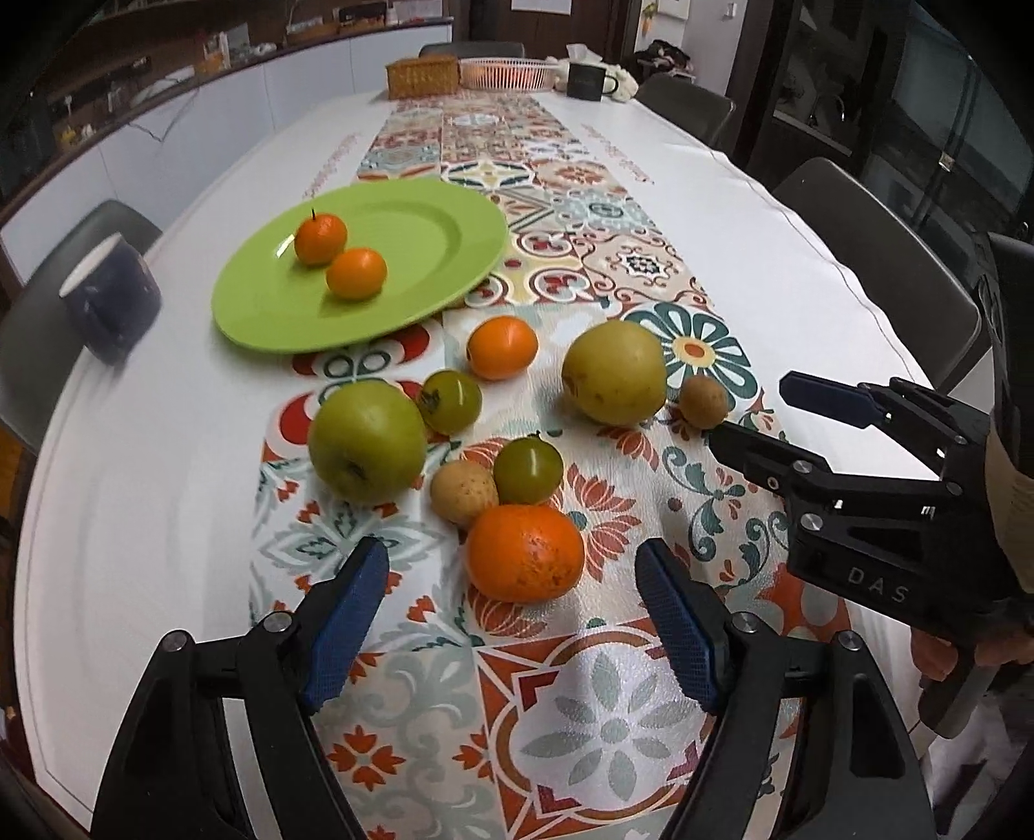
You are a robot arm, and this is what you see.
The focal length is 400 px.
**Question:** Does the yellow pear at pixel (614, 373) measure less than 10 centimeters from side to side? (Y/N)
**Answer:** Y.

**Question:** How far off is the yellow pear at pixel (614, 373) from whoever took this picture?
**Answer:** 6.3 inches.

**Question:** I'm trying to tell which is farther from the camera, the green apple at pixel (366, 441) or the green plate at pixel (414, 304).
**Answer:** The green plate.

